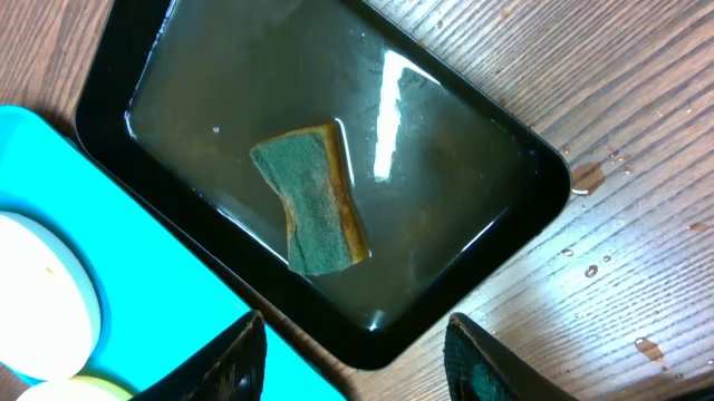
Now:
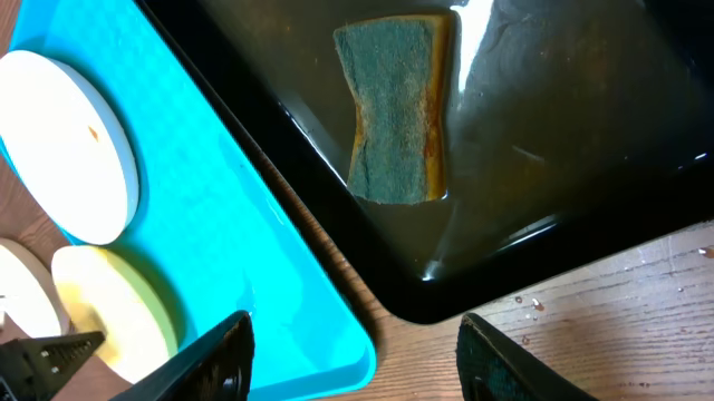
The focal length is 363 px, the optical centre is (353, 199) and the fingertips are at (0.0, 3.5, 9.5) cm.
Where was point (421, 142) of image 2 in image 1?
[337, 219]
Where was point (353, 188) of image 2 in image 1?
[293, 267]
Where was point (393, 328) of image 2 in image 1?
[362, 382]
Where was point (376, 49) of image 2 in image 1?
[284, 159]
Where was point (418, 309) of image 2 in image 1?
[374, 356]
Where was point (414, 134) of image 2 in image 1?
[330, 214]
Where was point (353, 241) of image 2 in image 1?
[305, 312]
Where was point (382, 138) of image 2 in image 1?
[305, 223]
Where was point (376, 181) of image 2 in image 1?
[310, 257]
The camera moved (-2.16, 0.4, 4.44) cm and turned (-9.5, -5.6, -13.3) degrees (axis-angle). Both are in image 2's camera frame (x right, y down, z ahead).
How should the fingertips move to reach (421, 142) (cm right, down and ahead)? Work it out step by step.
Match in image 1: (337, 219)
Lens distortion: small
With the camera's turn undone = (337, 219) rotated by (9.5, 5.6, 13.3) degrees = (375, 159)
Shift in x = 375 − 421 = -46 px
Pixels from centre = 375 − 353 = 22 px
Depth = (focal length × move right − pixels from centre × move ahead) / shift = (363 × (-2.16) − 22 × 4.44) / (-46) = (-784.08 − 97.68) / (-46) = -881.76 / (-46) = 19.2 cm
Right of the camera = (x − centre x) × depth / focal length = (421 − 353) × 19.2 / 363 = 3.6 cm
Down from the camera = (y − centre y) × depth / focal length = (142 − 199) × 19.2 / 363 = -3.0 cm
From the fingertips = (right, down, depth) − fingertips = (3.6, -3.0, 19.2) − (0.0, 3.5, 9.5) = (3.6, -6.5, 9.7) cm
Between the fingers? no
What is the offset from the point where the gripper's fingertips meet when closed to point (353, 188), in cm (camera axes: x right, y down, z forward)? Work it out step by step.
Match in image 1: (293, 267)
Lens distortion: small
With the camera's turn undone = (293, 267) rotated by (9.5, 5.6, 13.3) degrees = (323, 195)
Shift in x = 323 − 353 = -30 px
Pixels from centre = 323 − 353 = -30 px
Depth = (focal length × move right − pixels from centre × move ahead) / shift = (363 × (-2.16) − (-30) × 4.44) / (-30) = (-784.08 − (-133.2)) / (-30) = -650.88 / (-30) = 21.7 cm
Right of the camera = (x − centre x) × depth / focal length = (353 − 353) × 21.7 / 363 = 0.0 cm
Down from the camera = (y − centre y) × depth / focal length = (188 − 199) × 21.7 / 363 = -0.7 cm
From the fingertips = (right, down, depth) − fingertips = (0.0, -0.7, 21.7) − (0.0, 3.5, 9.5) = (0.0, -4.2, 12.2) cm
Between the fingers? no
